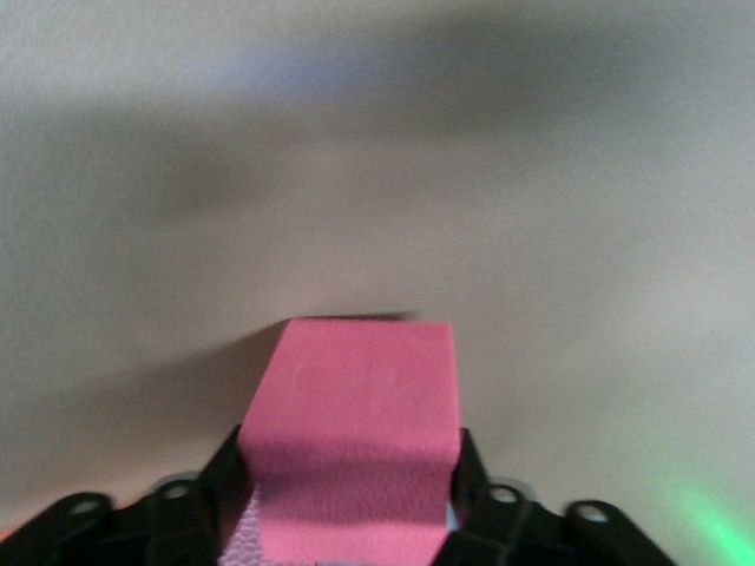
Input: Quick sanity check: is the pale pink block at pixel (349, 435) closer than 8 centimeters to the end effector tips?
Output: yes
